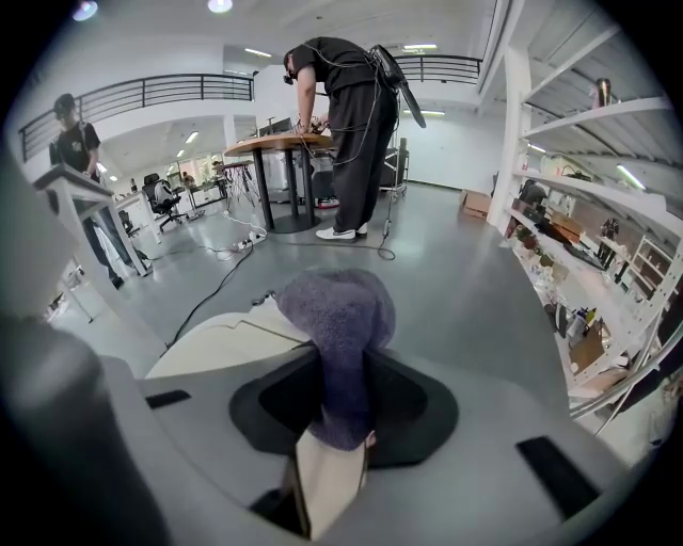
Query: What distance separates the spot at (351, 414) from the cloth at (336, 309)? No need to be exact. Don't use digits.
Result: Eight centimetres.
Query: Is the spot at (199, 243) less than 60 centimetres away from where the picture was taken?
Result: No.
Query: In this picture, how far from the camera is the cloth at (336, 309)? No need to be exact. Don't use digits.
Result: Ten centimetres.
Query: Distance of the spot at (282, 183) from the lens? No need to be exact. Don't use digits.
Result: Two hundred twenty centimetres.
